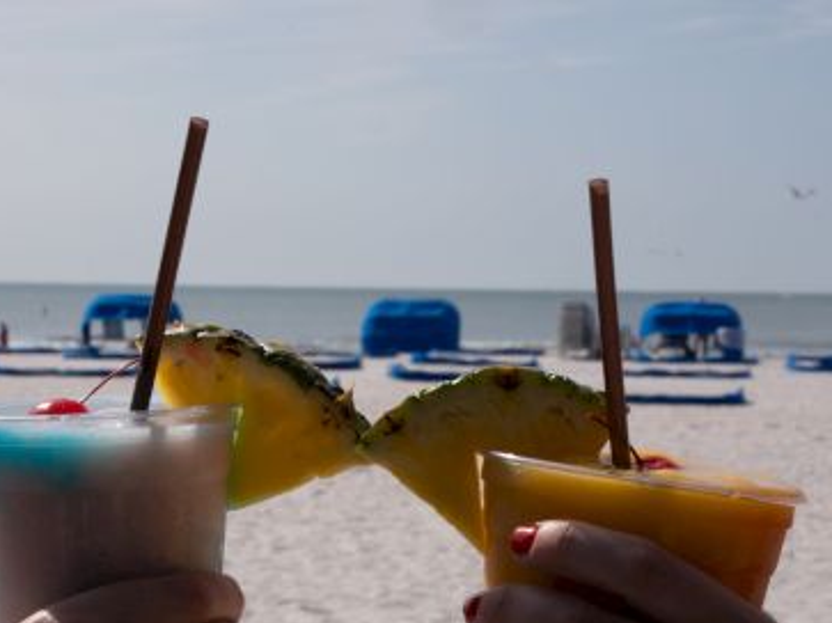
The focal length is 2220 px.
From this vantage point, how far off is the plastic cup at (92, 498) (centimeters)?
77.4 centimetres

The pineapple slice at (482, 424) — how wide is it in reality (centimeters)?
8.4 centimetres

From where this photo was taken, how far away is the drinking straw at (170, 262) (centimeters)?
78.3 centimetres

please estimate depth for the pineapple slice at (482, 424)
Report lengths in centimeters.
78.2 centimetres

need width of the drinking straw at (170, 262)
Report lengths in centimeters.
0.6 centimetres

